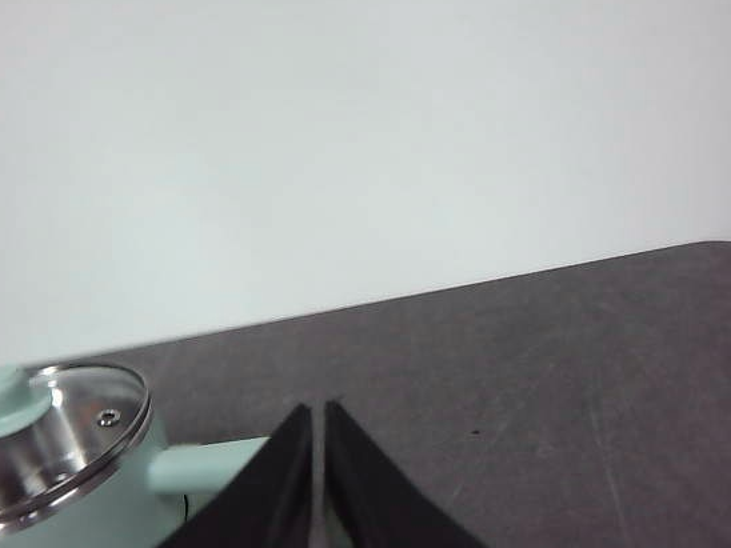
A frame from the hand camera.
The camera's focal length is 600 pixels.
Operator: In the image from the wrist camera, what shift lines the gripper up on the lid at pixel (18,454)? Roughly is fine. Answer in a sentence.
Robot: It needs 7 inches to the left and 7 inches down.
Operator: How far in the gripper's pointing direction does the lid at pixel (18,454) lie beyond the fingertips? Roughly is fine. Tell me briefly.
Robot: 9 inches.
